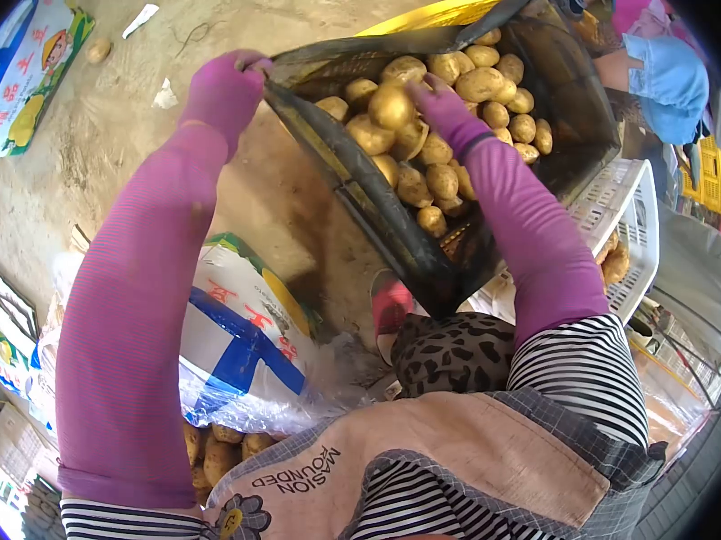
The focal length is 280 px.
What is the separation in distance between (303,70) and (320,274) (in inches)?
16.07

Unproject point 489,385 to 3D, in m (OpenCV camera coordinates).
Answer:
(0.129, 0.113, 0.236)

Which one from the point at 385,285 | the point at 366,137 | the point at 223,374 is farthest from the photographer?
the point at 385,285

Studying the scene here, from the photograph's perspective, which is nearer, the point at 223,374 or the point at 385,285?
the point at 223,374

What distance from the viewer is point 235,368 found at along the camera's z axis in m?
0.238

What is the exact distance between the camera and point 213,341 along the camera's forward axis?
0.243 m

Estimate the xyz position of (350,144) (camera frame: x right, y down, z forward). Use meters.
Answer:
(-0.010, -0.139, 0.283)

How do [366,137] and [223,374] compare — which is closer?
[223,374]

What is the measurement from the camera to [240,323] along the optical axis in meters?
0.291

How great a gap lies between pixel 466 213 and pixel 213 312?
471 mm

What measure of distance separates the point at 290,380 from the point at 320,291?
295 millimetres

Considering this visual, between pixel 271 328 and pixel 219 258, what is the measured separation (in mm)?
136

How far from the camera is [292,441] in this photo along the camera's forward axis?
229 millimetres

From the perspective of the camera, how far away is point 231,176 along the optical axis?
1.598ft

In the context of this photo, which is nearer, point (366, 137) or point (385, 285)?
point (366, 137)

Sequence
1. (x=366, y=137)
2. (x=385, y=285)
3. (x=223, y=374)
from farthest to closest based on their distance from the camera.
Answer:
(x=385, y=285), (x=366, y=137), (x=223, y=374)

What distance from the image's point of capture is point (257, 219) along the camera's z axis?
1.718 ft

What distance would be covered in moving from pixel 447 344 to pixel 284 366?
19.7 centimetres

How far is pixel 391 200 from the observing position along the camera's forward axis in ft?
1.023

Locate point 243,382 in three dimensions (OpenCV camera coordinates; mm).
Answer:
(-111, 108, 232)

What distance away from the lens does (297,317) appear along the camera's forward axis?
1.511 feet

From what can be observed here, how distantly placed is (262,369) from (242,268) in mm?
177

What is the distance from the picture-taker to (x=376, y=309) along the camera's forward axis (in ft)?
1.945
